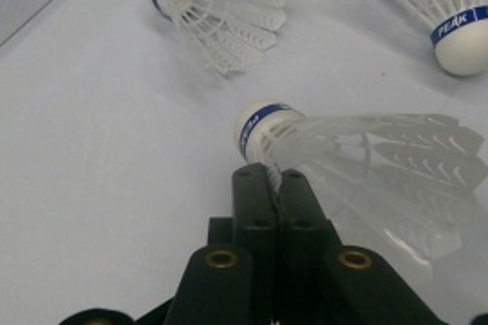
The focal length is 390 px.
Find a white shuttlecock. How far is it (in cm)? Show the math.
Pixel: (223, 4)
Opposite edges: (174, 22), (282, 22)
Size in the image = 282 - 174 = 108 px
True size: about 6.0 cm
Distance = focal length * true size / size in the image = 390 * 6.0 / 108 = 21.7 cm
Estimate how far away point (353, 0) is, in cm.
21.3
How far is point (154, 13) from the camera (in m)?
0.237
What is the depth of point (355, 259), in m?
0.076
